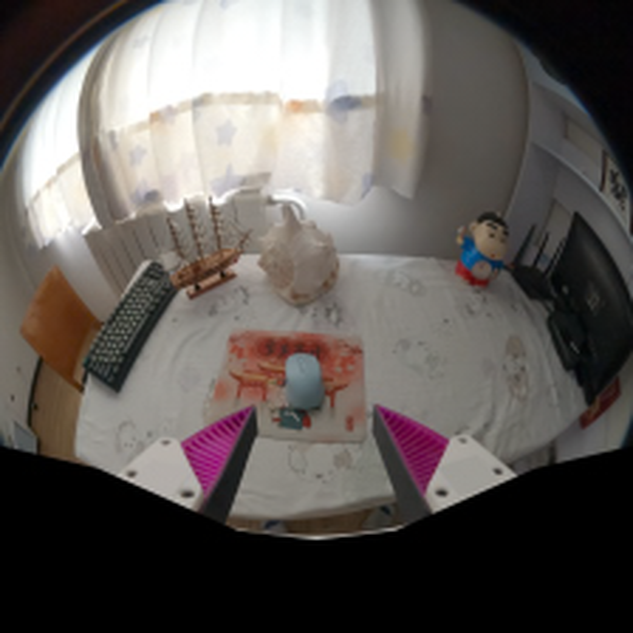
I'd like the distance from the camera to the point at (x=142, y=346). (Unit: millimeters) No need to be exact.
About 429 millimetres
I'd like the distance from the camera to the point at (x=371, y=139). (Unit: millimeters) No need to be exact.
About 518 millimetres
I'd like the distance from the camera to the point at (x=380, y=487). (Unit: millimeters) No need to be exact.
About 307 millimetres
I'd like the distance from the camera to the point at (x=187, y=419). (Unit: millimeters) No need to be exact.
About 354 millimetres
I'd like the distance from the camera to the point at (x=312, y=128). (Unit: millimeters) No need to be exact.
About 504 millimetres
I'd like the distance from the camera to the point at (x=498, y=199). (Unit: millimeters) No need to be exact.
About 680 millimetres
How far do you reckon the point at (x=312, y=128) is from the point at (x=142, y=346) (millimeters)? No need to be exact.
About 661 millimetres
